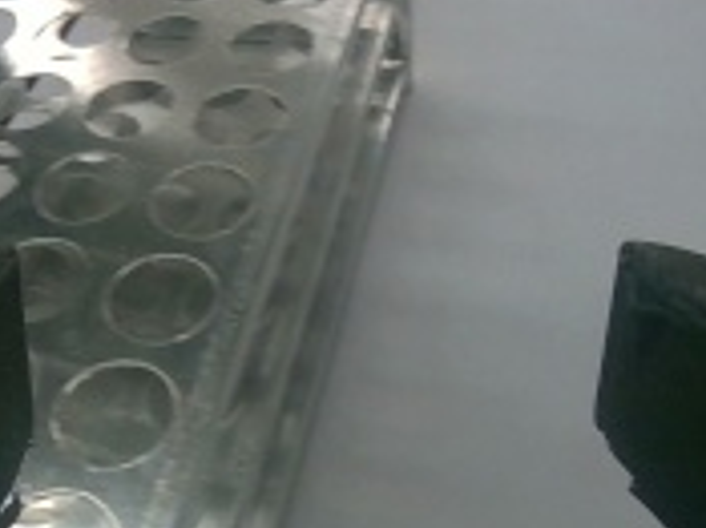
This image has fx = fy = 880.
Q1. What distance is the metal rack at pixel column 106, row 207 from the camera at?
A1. 162 mm

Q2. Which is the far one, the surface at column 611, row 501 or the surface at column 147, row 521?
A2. the surface at column 611, row 501

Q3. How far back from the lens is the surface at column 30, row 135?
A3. 177 mm

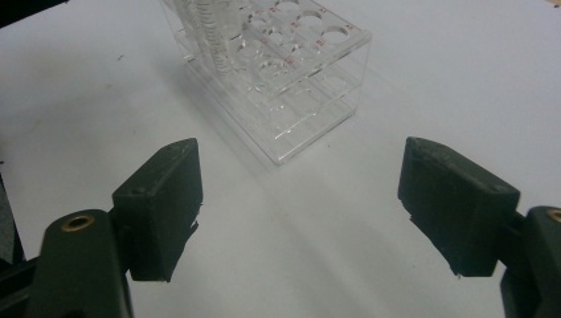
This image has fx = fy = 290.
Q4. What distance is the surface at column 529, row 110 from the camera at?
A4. 222 mm

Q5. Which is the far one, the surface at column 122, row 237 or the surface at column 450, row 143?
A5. the surface at column 450, row 143

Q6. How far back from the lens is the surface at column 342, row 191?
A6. 198 mm

